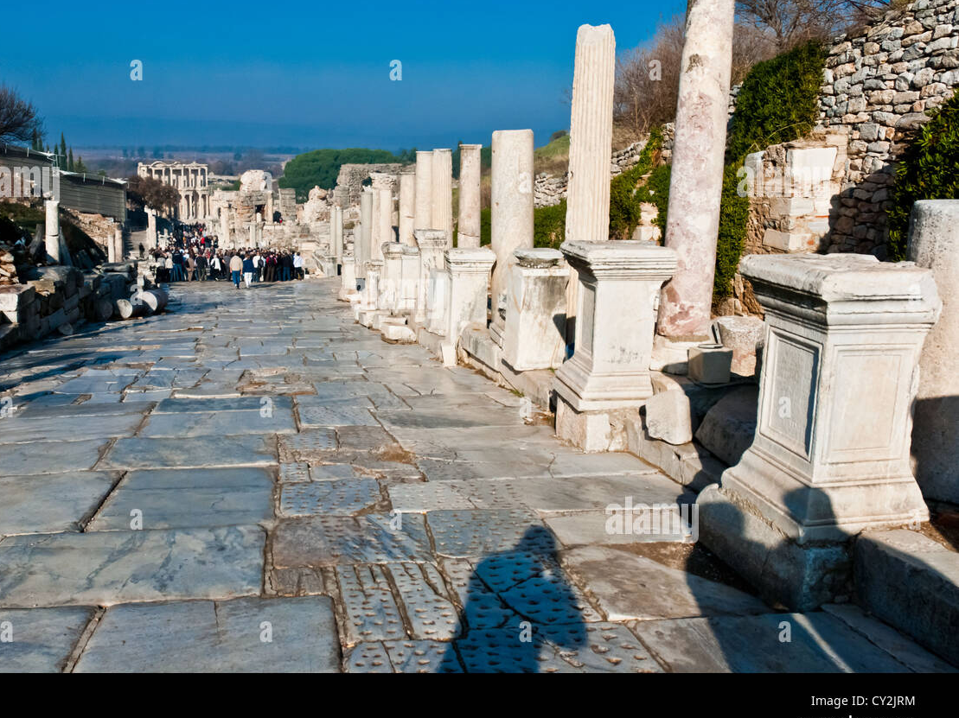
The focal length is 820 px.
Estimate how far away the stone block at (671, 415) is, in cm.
466.0
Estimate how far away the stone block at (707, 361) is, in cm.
512.1
